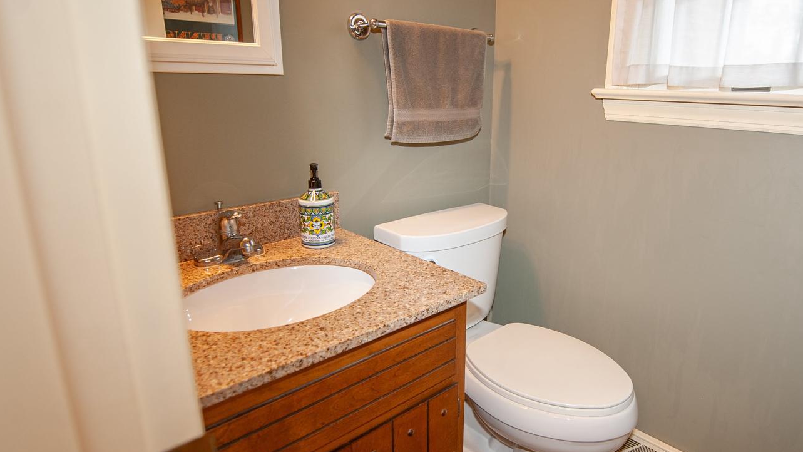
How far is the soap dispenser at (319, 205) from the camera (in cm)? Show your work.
Opposite edges: (315, 163), (317, 248)
Actual size ≈ 21.7 cm
Apparent size = sqrt((317 - 315)^2 + (248 - 163)^2) = 85 px
Focal length ≈ 500 px
Depth = focal length * actual size / apparent size = 500 * 21.7 / 85 = 127.6 cm
